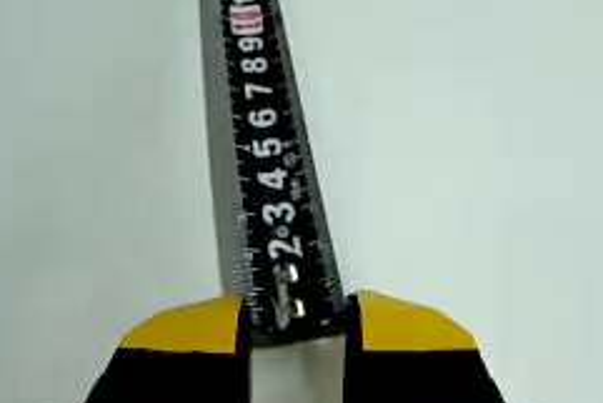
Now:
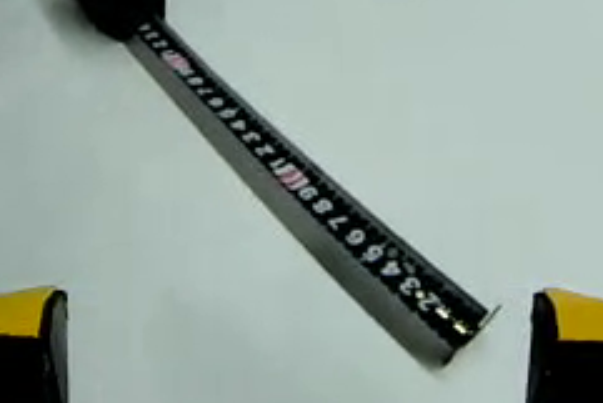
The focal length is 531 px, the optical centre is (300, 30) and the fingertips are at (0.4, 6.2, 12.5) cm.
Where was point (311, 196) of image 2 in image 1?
[250, 51]
